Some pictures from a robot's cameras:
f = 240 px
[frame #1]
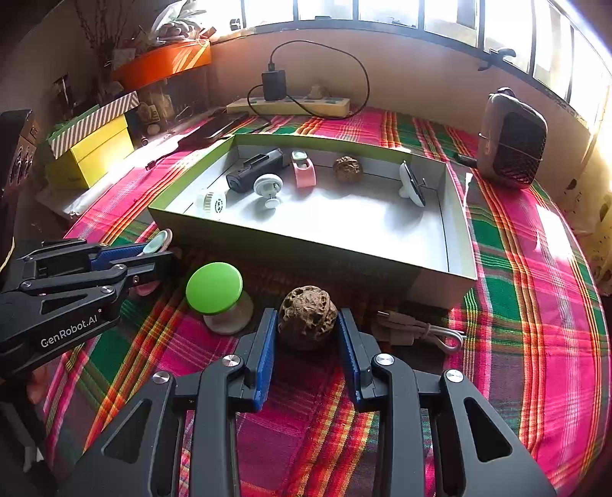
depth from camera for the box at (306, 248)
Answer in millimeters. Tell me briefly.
Its depth is about 133 mm.

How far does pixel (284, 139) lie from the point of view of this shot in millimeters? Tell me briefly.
Pixel (284, 139) sits about 237 mm away.

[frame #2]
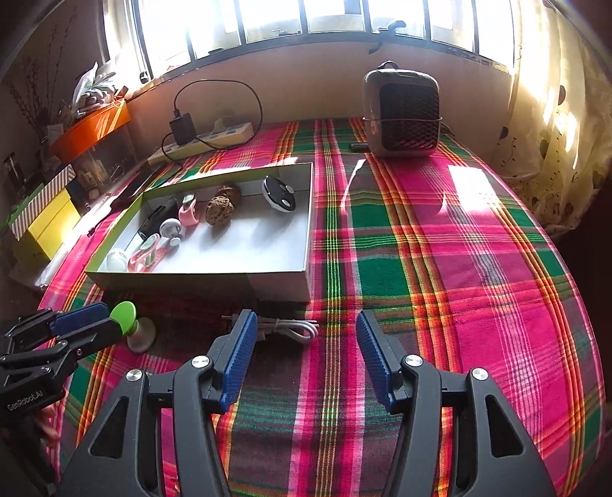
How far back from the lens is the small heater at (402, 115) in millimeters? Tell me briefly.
Estimated at 250 mm.

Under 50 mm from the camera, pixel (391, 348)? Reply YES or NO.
NO

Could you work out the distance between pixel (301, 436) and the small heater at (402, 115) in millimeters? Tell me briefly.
Somewhere around 348 mm.

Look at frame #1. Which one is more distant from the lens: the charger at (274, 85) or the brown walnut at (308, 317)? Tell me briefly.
It's the charger.

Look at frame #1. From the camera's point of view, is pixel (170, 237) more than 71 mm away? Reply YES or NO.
YES

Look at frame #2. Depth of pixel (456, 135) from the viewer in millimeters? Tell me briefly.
About 454 mm.

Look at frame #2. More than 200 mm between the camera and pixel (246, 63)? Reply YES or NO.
YES

